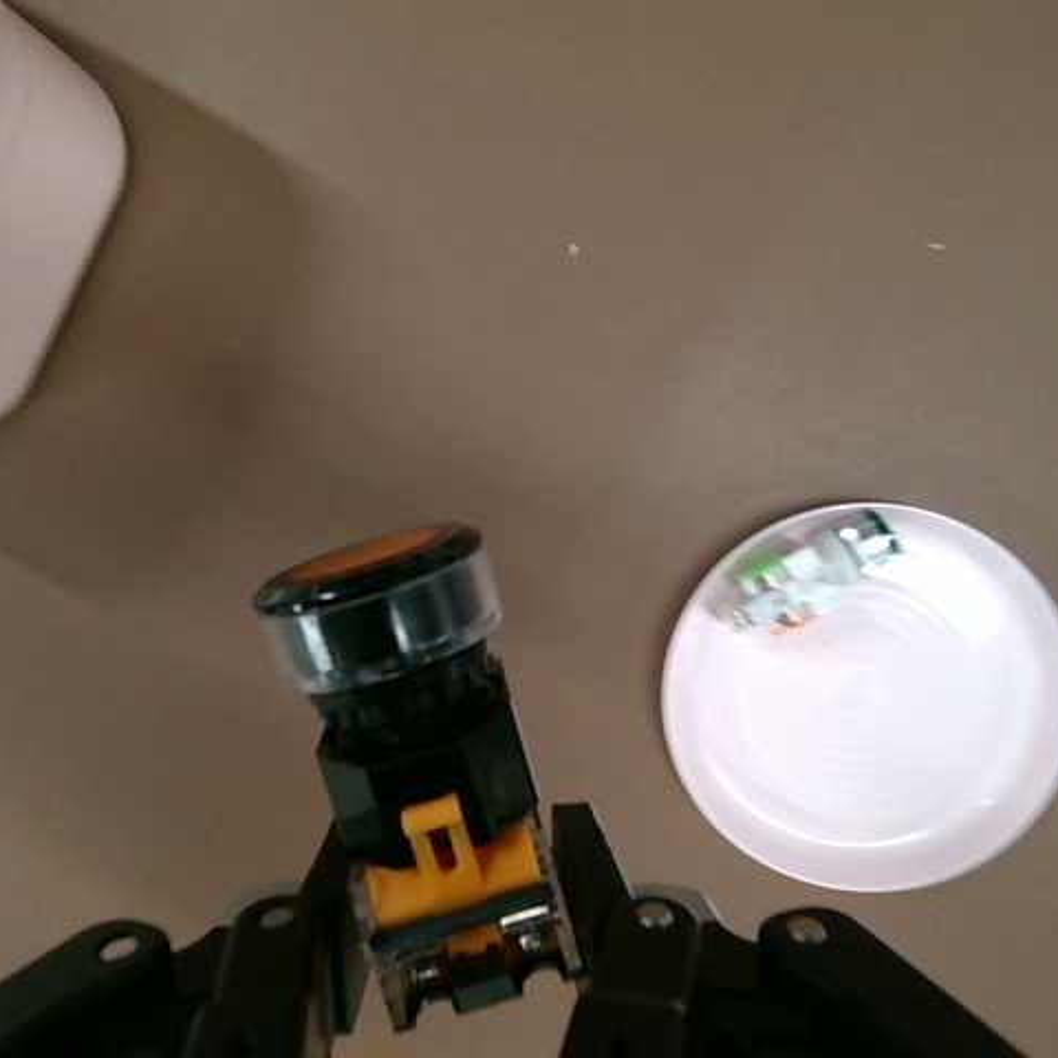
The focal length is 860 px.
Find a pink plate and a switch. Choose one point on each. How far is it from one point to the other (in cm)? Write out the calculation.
Pink plate: at (918, 752), depth ≈ 40.8 cm
Switch: at (397, 662), depth ≈ 11.6 cm
Gap across the image ≈ 22.3 cm
Depth gap = 40.8 - 11.6 = 29.2 cm
Straight-line distance = √(gap across the image² + depth gap²) = √(22.3² + 29.2²) = 36.7 cm
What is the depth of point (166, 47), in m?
0.428
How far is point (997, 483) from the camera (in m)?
0.396
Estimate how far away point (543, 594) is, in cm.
42.7
